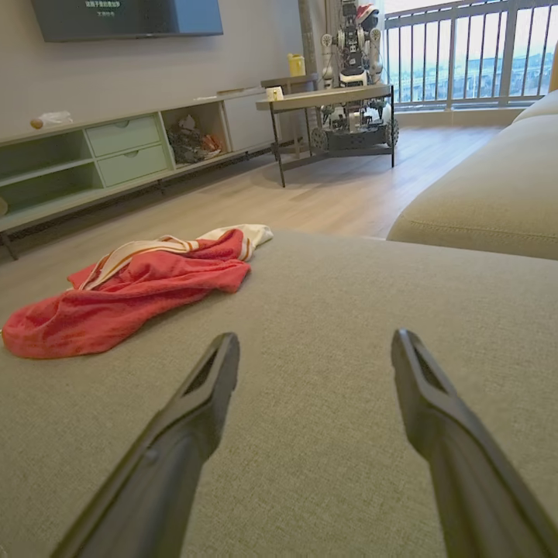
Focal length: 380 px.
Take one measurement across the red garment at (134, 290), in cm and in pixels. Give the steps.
Physical span ~ 27.0 cm
Edges: (8, 348), (244, 241)
Apparent span = sqrt((244 - 8)**2 + (348 - 241)**2) = 259 px
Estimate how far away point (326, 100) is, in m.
2.04
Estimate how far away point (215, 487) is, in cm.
22.2
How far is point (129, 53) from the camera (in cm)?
230.1
